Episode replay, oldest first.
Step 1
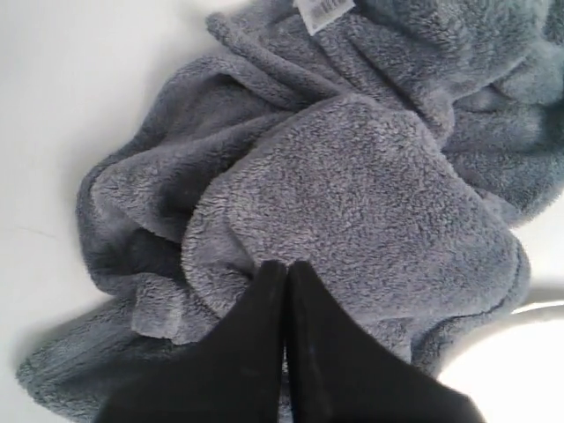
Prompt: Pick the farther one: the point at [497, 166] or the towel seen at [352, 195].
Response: point at [497, 166]

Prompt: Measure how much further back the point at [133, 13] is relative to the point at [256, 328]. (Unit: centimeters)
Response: 21.4

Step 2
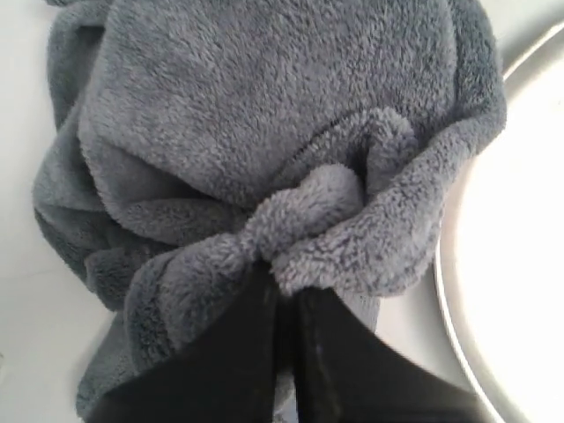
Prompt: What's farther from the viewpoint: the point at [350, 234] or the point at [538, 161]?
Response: point at [538, 161]

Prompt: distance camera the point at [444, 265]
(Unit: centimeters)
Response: 22.3

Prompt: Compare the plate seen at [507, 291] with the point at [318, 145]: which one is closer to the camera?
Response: point at [318, 145]

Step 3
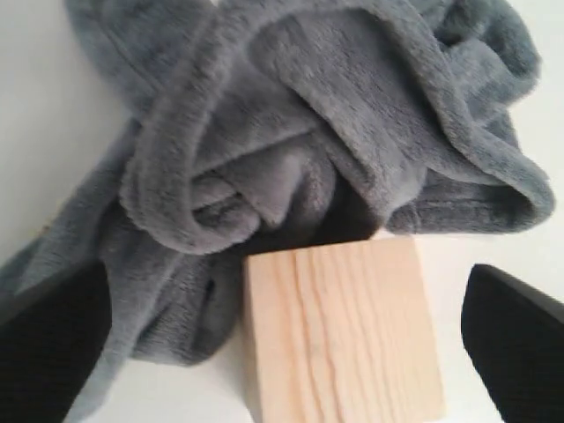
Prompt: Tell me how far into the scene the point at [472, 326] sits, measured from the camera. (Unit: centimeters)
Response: 11.5

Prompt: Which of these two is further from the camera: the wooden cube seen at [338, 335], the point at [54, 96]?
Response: point at [54, 96]

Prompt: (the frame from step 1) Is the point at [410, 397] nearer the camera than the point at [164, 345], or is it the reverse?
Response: point at [410, 397]

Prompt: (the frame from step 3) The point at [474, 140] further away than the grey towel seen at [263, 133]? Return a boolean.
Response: true

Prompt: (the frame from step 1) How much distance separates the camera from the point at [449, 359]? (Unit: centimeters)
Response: 27.6

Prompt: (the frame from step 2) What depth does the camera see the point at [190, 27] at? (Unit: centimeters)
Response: 17.6

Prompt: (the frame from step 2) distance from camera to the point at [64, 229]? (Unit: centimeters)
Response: 26.1

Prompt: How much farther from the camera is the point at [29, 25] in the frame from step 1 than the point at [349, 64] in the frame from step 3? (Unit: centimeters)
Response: 9.6

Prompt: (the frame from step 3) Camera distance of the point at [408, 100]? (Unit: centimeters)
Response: 22.4

